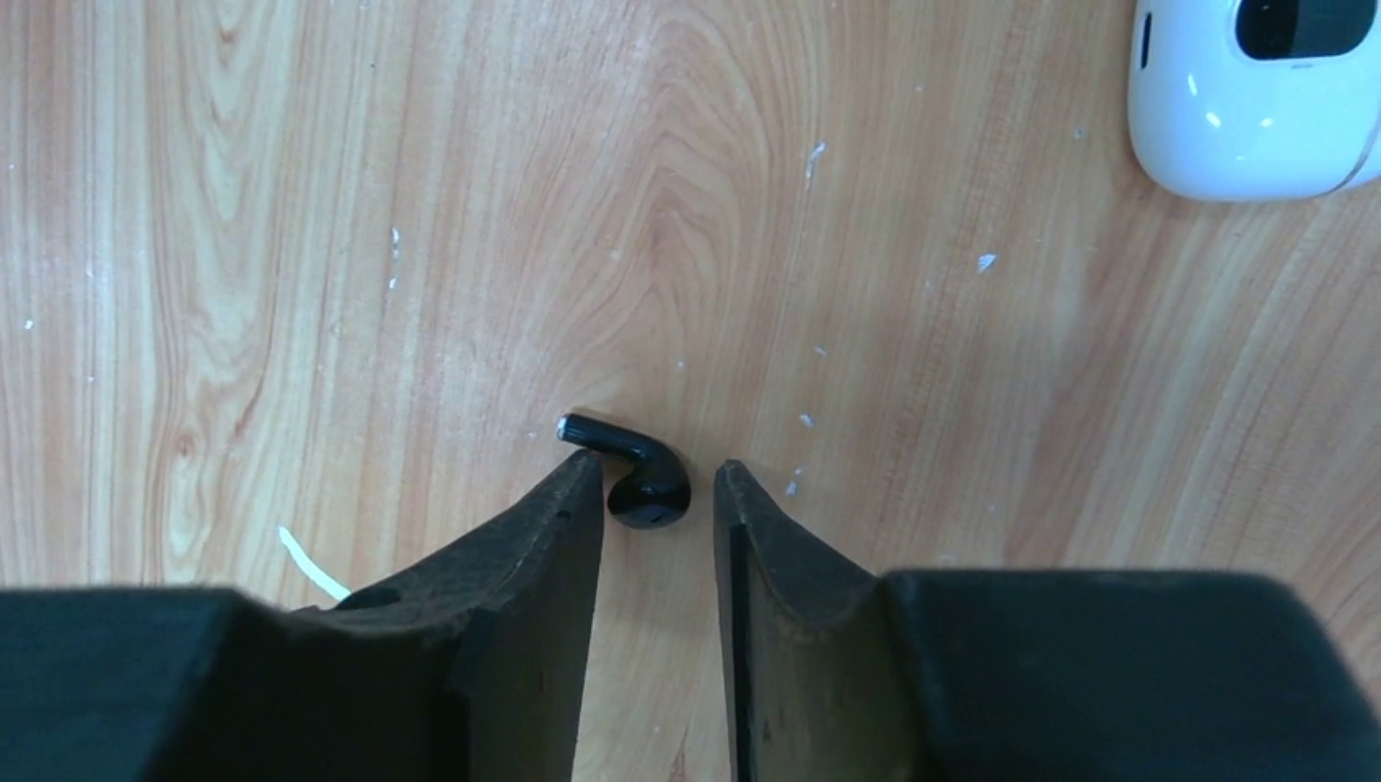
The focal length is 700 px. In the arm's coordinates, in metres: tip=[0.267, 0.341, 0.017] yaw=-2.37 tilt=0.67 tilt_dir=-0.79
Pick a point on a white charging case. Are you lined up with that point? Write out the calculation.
White charging case: pixel (1253, 129)
Spot straight below the gripper: (655, 471)
Offset right in the image: about 0.099 m
Offset up in the image: about 0.066 m
Image right, in the arm's axes = (cos(yaw), sin(yaw)) = (cos(-2.37), sin(-2.37)) = (-0.717, -0.697)
Image up, in the arm's axes = (-sin(yaw), cos(yaw)) = (0.697, -0.717)
Move = offset right * image right + offset up * image up = 0.099 * (-0.717, -0.697) + 0.066 * (0.697, -0.717) = (-0.025, -0.116) m
Goal = tip + move = (0.267, 0.341) + (-0.025, -0.116) = (0.242, 0.225) m
Length of the move = sqrt((-0.025)^2 + (-0.116)^2) = 0.119 m
Lined up (within 0.02 m)? 0.119 >= 0.02, so no
